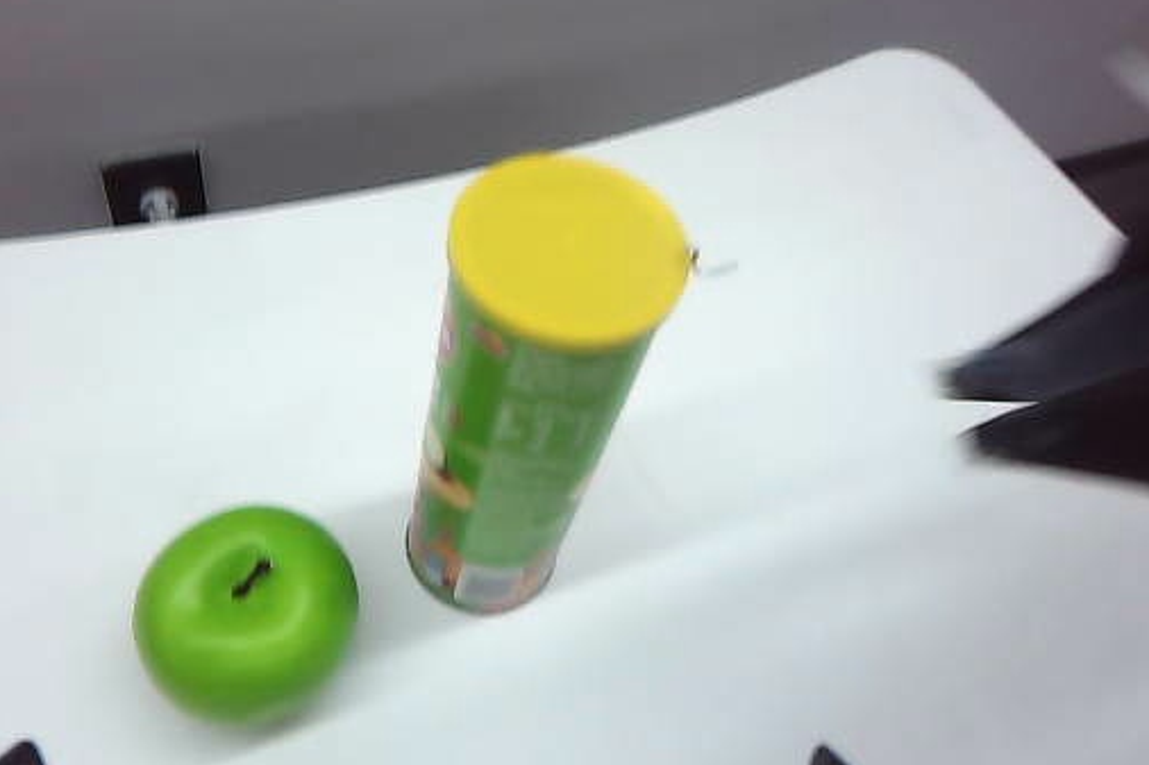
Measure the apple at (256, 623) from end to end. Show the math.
Physical size: about 7.5 cm
Edges: (174, 541), (320, 687)
Size in the image = sqrt((320 - 174)^2 + (687 - 541)^2) = 206 px
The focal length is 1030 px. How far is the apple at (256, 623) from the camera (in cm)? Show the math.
Depth = focal length * physical size / size in the image = 1030 * 7.5 / 206 = 37.5 cm
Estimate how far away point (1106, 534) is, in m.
0.521
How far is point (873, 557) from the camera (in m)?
0.492
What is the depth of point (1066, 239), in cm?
65.1
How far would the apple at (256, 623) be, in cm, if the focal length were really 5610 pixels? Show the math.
Depth = focal length * physical size / size in the image = 5610 * 7.5 / 206 = 204.2 cm
